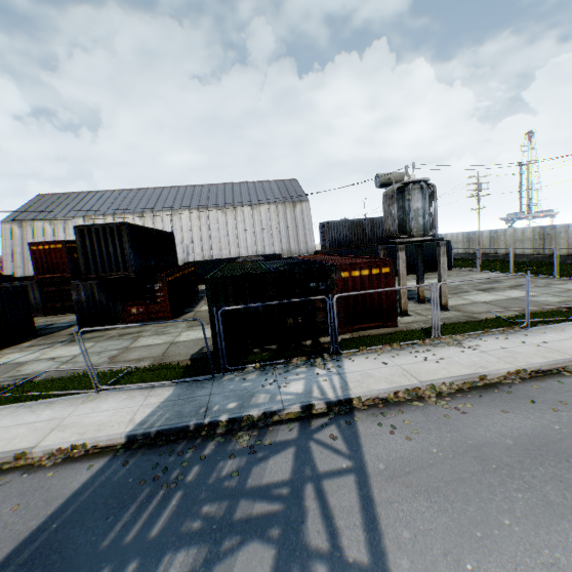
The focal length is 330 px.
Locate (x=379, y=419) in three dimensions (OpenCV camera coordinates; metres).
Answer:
(2.18, 3.08, 7.44)

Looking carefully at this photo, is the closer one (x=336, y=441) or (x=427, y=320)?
(x=336, y=441)

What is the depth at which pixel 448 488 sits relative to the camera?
5.22 m

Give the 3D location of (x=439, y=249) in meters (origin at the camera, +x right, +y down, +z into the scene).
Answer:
(7.55, -1.79, 15.75)

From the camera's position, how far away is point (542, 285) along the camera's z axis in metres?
19.9

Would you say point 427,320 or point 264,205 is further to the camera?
point 264,205

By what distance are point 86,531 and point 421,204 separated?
16.0 meters

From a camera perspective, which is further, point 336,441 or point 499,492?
point 336,441

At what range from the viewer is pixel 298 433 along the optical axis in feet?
24.0

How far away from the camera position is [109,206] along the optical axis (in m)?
56.3

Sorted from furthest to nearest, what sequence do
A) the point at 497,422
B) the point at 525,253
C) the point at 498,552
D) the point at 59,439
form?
the point at 525,253 → the point at 59,439 → the point at 497,422 → the point at 498,552

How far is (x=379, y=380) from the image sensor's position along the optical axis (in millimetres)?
9008

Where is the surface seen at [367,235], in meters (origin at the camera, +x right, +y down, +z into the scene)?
(8.39, -5.20, 33.17)

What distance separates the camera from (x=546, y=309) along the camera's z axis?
14459mm

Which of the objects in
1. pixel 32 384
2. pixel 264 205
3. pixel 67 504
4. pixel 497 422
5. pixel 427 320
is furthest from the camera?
pixel 264 205

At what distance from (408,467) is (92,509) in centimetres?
553

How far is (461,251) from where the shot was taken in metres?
43.6

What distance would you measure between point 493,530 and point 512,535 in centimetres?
22

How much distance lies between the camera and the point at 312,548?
449cm

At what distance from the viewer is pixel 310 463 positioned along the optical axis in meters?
6.24

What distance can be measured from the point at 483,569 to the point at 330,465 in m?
2.72

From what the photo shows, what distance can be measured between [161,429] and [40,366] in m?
9.32

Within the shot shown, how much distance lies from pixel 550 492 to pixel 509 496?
65 cm
